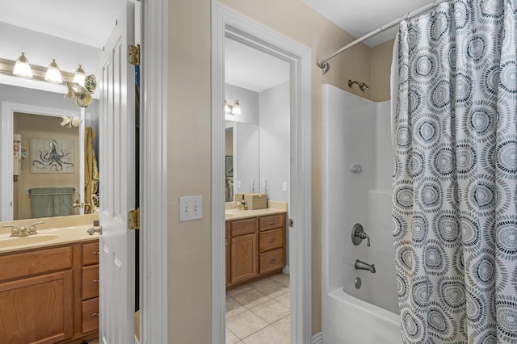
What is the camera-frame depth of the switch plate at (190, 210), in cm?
123.8
